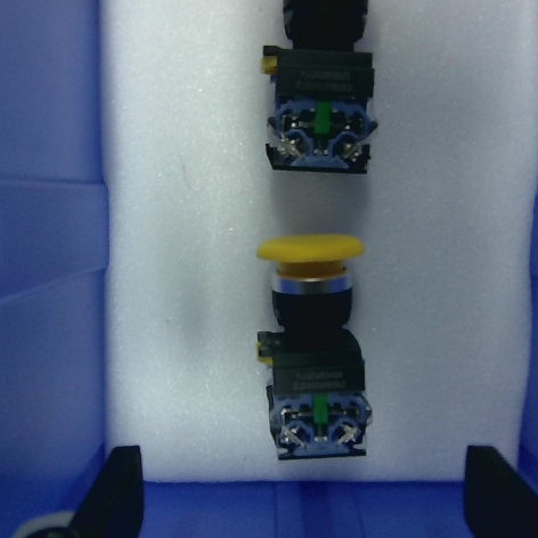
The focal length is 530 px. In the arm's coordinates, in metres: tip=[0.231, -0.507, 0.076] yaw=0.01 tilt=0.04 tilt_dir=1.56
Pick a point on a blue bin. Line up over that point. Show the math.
Blue bin: at (5, 195)
Where the gripper would land: (302, 421)
Offset right in the picture ~ -0.078 m
Offset up in the picture ~ 0.079 m
Picture right, in the arm's axes = (cos(yaw), sin(yaw)) = (cos(0.01), sin(0.01)) = (1.000, 0.010)
Picture up, in the arm's axes = (-sin(yaw), cos(yaw)) = (-0.010, 1.000)
Move = offset right * picture right + offset up * picture up = -0.078 * (1.000, 0.010) + 0.079 * (-0.010, 1.000) = (-0.079, 0.078) m
Goal = tip + move = (0.231, -0.507) + (-0.079, 0.078) = (0.152, -0.429) m
Length of the move = sqrt((-0.079)**2 + 0.078**2) = 0.111 m
Lined up before moving (within 0.02 m)? 0.111 >= 0.02, so no
